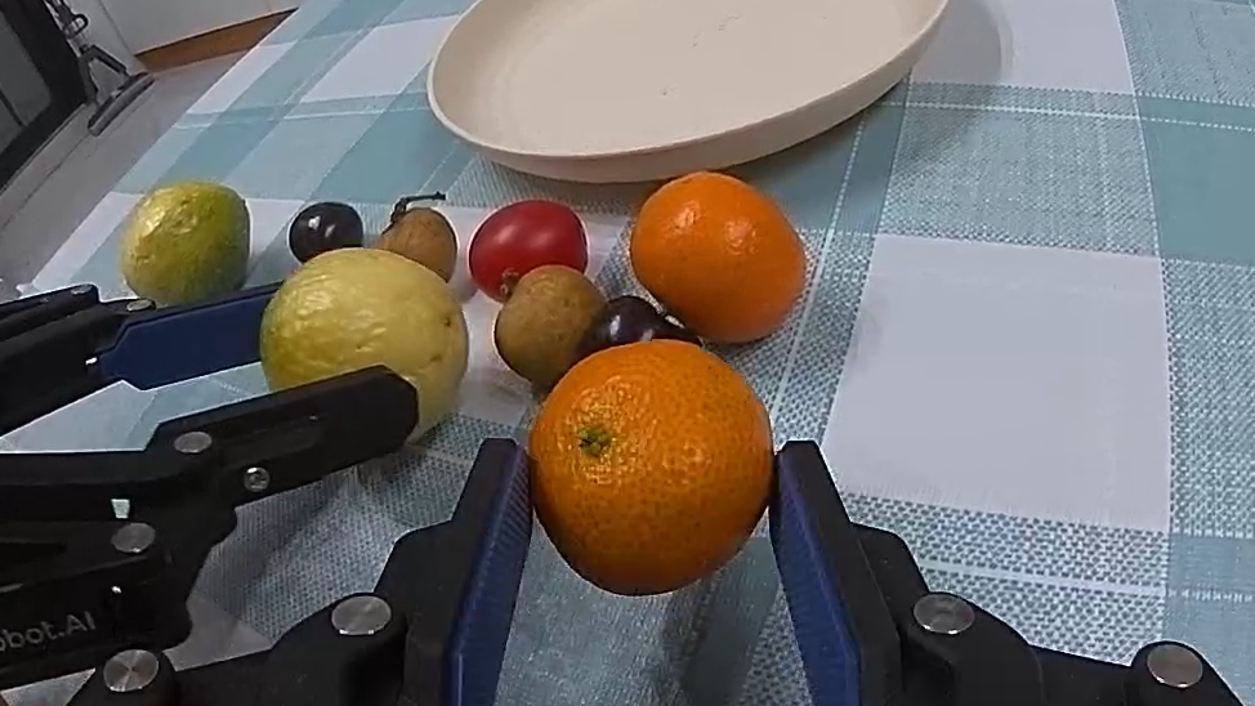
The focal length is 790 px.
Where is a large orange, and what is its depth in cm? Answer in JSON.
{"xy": [650, 443], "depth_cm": 10.9}
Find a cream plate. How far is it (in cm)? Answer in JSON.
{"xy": [722, 31], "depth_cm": 29.0}
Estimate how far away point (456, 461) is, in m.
0.19
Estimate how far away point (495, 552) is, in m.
0.09
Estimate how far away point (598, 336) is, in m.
0.17
